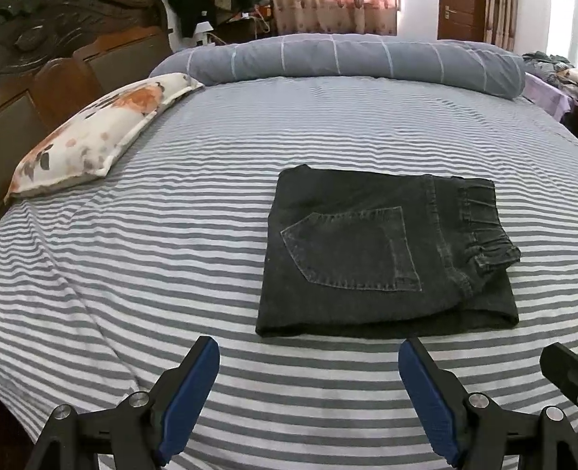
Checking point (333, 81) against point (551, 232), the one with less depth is point (551, 232).
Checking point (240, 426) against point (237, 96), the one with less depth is point (240, 426).
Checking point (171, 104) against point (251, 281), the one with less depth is point (251, 281).
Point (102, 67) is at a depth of 96.1 centimeters.
